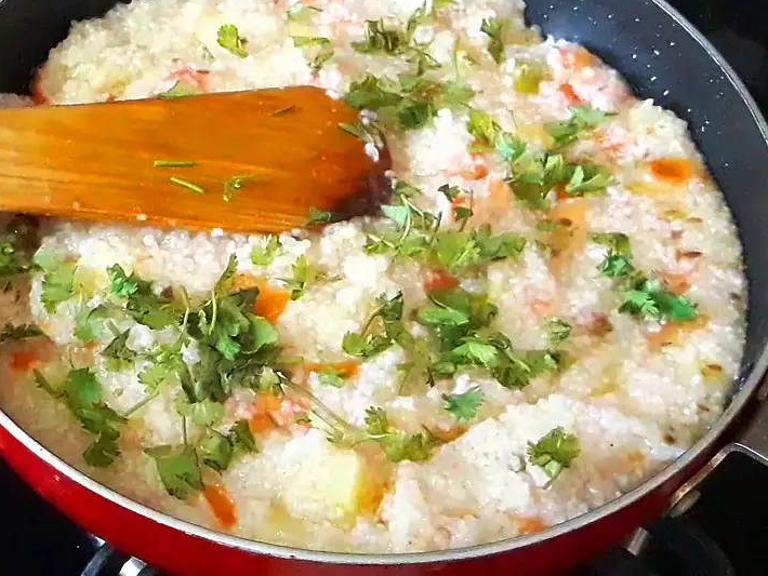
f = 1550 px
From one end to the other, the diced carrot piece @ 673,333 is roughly 1.8 centimetres.
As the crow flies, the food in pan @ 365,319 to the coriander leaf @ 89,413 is 7.7 centimetres.
